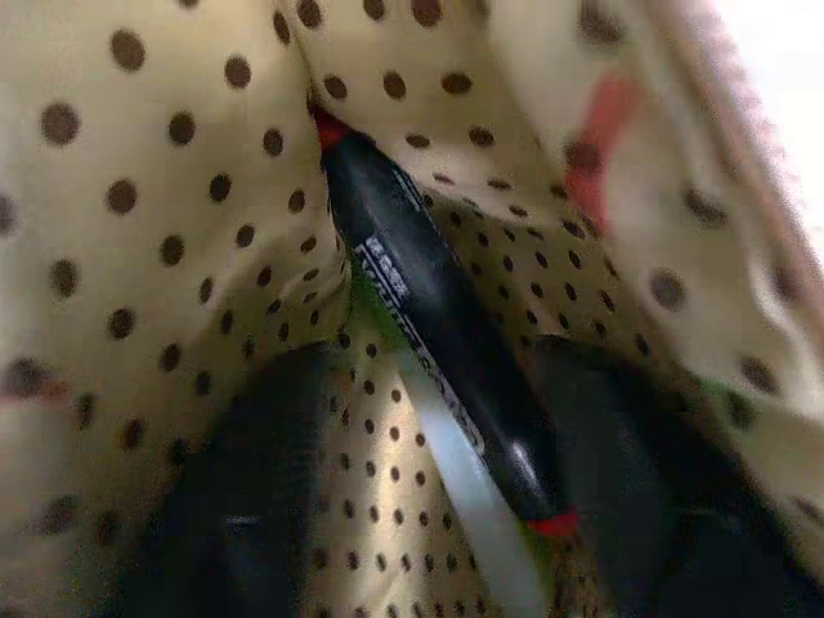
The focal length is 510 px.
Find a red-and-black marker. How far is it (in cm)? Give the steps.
Location: (390, 232)
Edges: (410, 342), (479, 302)
Apparent span = √((479 - 410)² + (342 - 302)²) = 80 px
Actual span ≈ 1.7 cm
Distance = focal length × actual span / apparent span = 510 × 1.7 / 80 = 10.8 cm
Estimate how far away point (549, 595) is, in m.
0.133
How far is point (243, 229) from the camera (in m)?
0.087
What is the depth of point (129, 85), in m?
0.061
